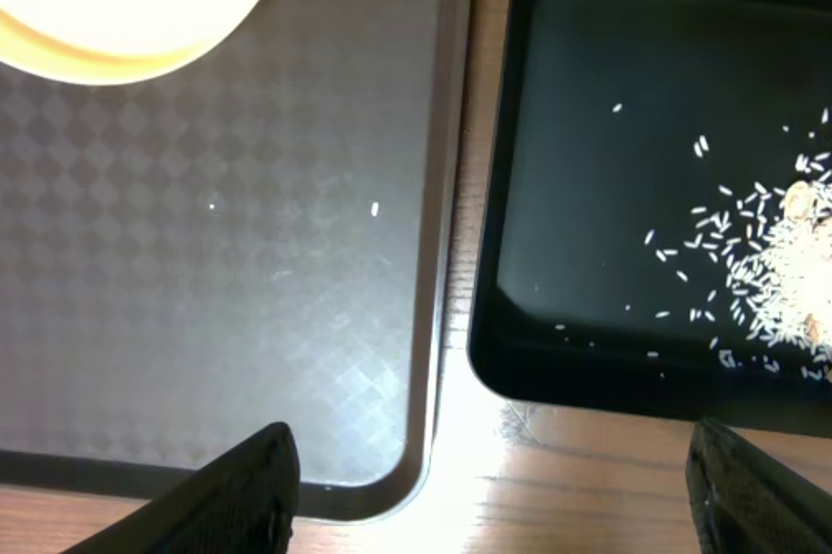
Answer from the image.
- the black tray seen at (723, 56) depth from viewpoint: 0.228 meters
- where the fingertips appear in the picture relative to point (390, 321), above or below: below
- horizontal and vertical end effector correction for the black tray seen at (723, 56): right by 0.102 meters, then up by 0.060 meters
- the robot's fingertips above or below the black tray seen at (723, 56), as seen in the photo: below
